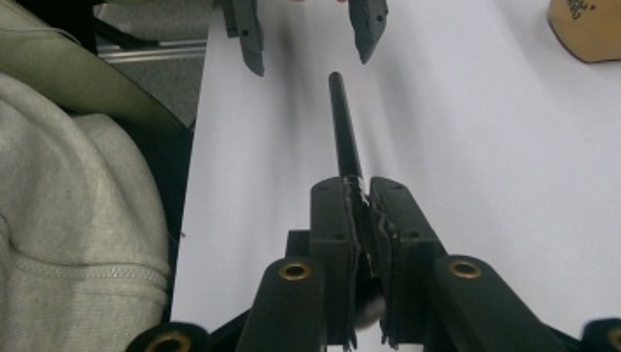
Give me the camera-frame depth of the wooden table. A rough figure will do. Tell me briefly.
There isn't a wooden table in this view.
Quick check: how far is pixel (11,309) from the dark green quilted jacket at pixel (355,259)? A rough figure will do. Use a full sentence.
The camera can't see the dark green quilted jacket from here.
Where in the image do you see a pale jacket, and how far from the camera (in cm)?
(32,237), 23 cm
